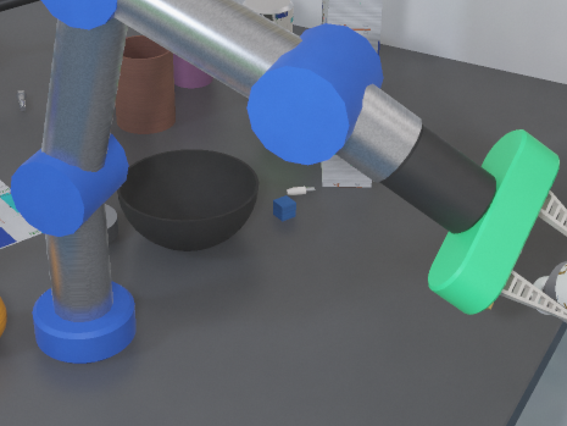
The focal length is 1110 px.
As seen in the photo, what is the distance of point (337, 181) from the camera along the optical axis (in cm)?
126.9

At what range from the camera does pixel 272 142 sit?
74.1 cm

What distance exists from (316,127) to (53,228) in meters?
0.31

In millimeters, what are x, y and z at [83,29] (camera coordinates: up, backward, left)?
(139, -834, 152)

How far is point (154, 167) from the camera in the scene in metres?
1.21

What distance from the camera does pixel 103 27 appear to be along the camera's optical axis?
83.4 cm

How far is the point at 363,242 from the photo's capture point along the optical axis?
1.18 meters

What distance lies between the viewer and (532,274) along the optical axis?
44.53 inches

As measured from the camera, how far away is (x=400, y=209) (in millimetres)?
1234

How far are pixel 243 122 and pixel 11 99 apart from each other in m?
0.32

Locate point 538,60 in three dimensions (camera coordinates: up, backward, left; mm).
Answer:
(209, -1518, -350)

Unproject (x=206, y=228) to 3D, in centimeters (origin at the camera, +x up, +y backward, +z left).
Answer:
(-1.6, -110.2, 7.7)

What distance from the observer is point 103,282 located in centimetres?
99.0

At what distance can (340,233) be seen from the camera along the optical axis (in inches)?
46.88

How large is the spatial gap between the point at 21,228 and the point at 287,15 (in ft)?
1.50

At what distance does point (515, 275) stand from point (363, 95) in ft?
0.57
